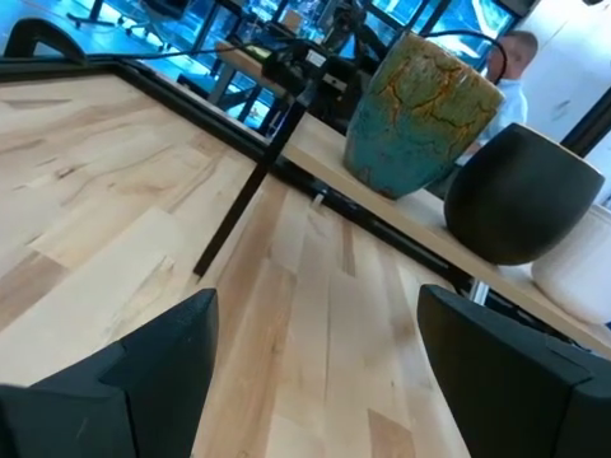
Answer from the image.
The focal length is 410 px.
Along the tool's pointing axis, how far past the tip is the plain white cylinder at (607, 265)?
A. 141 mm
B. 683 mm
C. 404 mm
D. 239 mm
D. 239 mm
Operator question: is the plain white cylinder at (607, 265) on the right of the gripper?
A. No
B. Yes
B. Yes
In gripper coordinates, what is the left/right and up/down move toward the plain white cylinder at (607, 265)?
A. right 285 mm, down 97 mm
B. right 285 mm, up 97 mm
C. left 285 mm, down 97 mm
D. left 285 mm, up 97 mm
A. right 285 mm, down 97 mm
